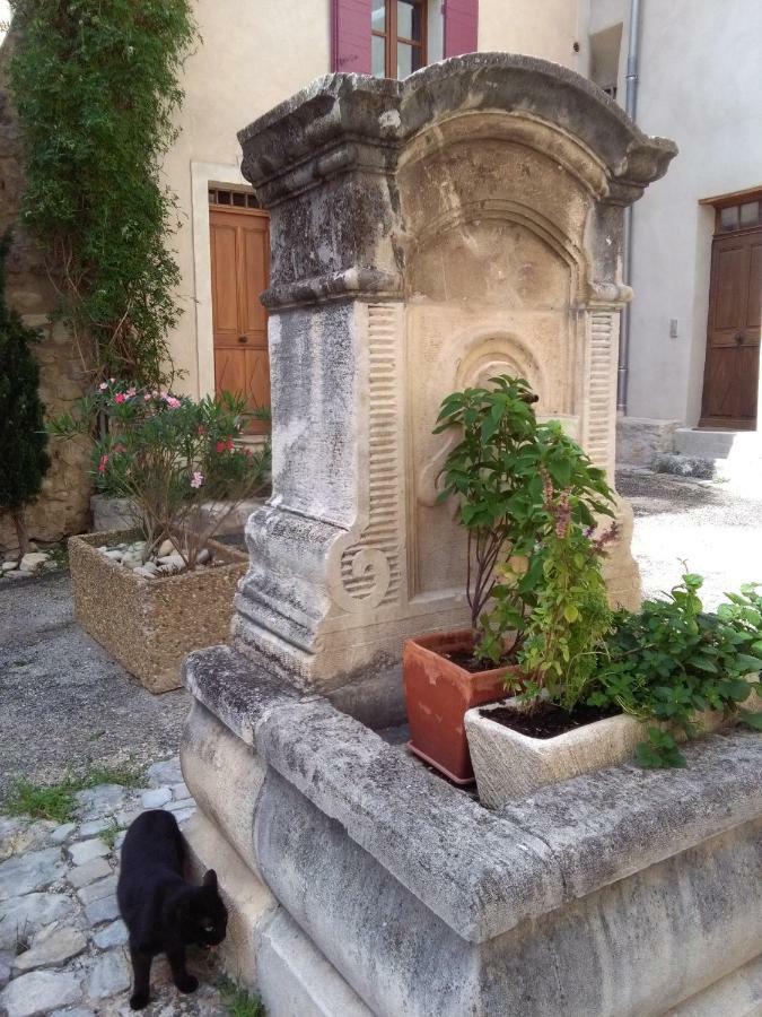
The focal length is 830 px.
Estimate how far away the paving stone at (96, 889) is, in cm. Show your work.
Endpoints: (76, 894), (116, 886)
Real size ≈ 11.6 cm
Size in pixels = √((116 − 76)² + (894 − 886)²) = 41 px
Depth = focal length × real size / size in pixels = 830 × 11.6 / 41 = 234.8 cm
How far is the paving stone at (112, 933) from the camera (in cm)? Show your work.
Endpoints: (92, 940), (126, 932)
Real size ≈ 9.3 cm
Size in pixels = √((126 − 92)² + (940 − 932)²) = 35 px
Depth = focal length × real size / size in pixels = 830 × 9.3 / 35 = 220.5 cm
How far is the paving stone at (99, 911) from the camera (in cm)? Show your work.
Endpoints: (85, 917), (117, 907)
Real size ≈ 9.3 cm
Size in pixels = √((117 − 85)² + (917 − 907)²) = 34 px
Depth = focal length × real size / size in pixels = 830 × 9.3 / 34 = 227.0 cm
